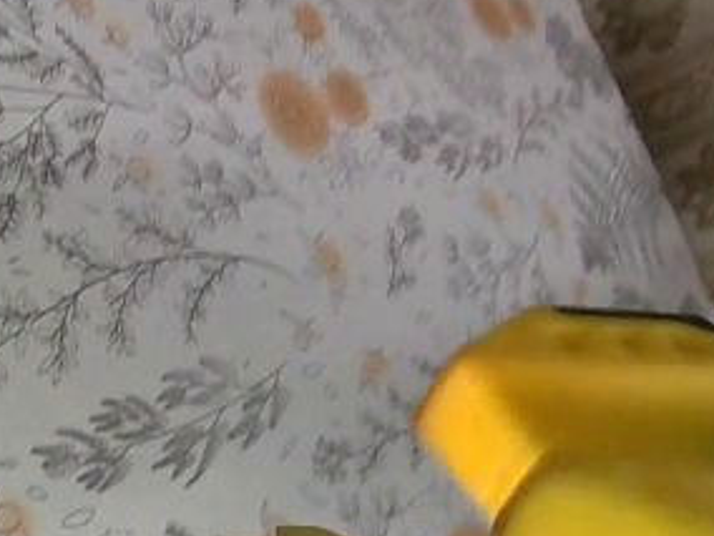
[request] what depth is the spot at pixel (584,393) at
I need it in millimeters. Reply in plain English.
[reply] From the lens, the spot at pixel (584,393) is about 158 mm away.
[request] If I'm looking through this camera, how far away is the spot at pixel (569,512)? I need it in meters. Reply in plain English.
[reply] From where the picture was taken, the spot at pixel (569,512) is about 0.123 m away.
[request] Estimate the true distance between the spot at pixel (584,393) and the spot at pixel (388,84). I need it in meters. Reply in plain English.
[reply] The straight-line distance between the spot at pixel (584,393) and the spot at pixel (388,84) is 0.340 m.
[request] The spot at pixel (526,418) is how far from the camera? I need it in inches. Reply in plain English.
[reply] The z-distance from the camera to the spot at pixel (526,418) is 6.1 in.
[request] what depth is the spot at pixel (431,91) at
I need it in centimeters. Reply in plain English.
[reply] The camera sees the spot at pixel (431,91) at a depth of 50.6 cm.
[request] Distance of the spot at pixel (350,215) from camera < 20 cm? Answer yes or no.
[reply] no
